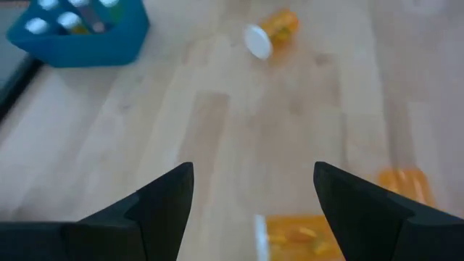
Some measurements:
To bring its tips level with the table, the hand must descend 5.7 inches.
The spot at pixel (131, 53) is 0.6 inches above the table.
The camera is 9.9 inches above the table.
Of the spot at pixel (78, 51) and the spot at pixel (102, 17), the spot at pixel (102, 17) is lower.
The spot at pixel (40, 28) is 2.4 inches above the table.
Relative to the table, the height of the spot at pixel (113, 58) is 0.6 inches.
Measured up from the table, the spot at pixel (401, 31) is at 0.0 inches.
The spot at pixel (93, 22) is 0.9 inches above the table.
